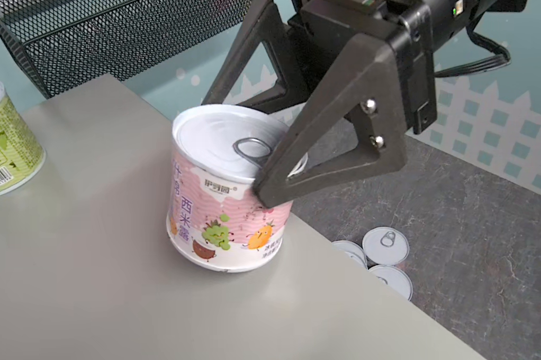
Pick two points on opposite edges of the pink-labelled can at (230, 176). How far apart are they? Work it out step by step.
Physical span ≈ 9.2 cm
Edges: (225, 271), (234, 106)
Span in the image = √((234 − 225)² + (271 − 106)²) = 165 px
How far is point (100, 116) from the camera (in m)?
0.367
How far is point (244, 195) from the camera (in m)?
0.175
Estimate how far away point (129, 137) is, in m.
0.336
